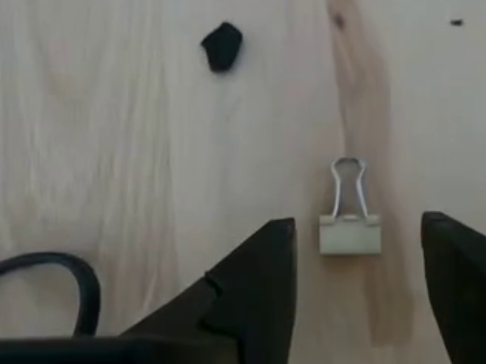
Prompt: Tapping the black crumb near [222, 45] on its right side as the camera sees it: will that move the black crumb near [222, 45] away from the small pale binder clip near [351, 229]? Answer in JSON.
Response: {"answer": "yes"}

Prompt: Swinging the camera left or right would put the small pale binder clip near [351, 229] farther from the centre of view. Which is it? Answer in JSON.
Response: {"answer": "left"}

